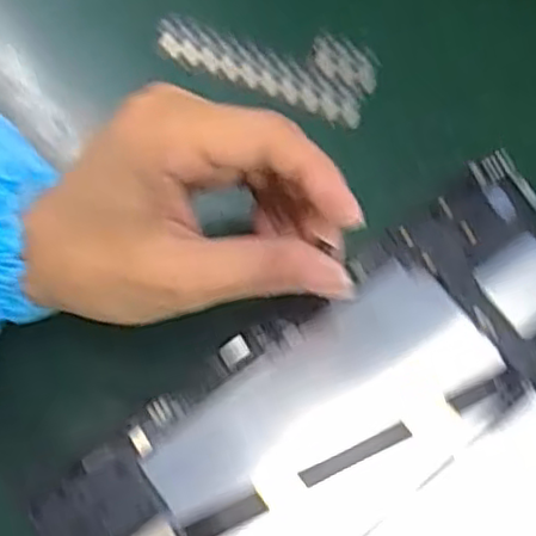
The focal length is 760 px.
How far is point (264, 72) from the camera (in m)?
0.350
